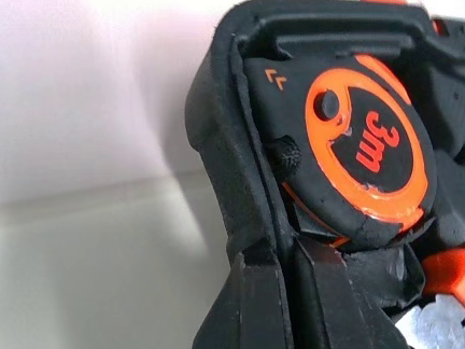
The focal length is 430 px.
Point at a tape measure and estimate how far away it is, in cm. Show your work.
Pixel: (344, 137)
Opposite edges: (314, 59), (385, 243)
Apparent span = √((385 − 314)² + (243 − 59)²) = 197 px
Real span ≈ 5.3 cm
Distance = focal length × real span / apparent span = 430 × 5.3 / 197 = 11.6 cm
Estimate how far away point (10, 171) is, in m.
0.14
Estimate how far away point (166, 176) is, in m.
0.16
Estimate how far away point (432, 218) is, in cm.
12.3
